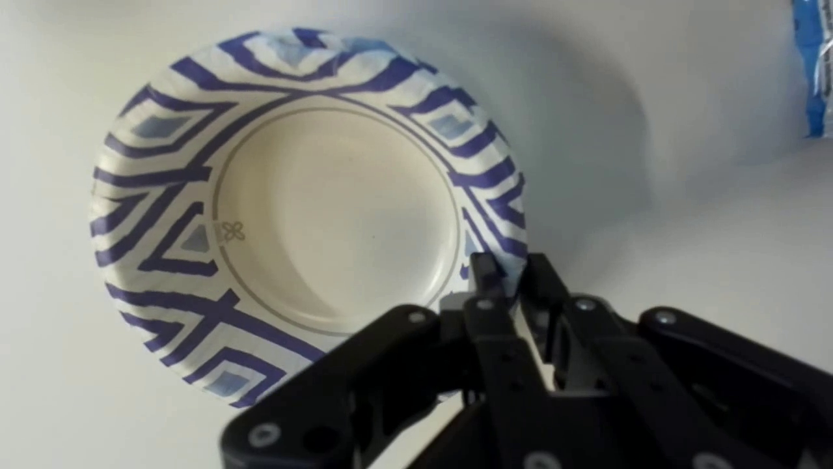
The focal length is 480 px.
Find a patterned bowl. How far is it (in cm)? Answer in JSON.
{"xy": [308, 176], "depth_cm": 18.3}
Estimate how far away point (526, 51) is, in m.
0.17
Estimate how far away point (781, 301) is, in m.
0.21
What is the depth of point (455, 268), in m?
0.19
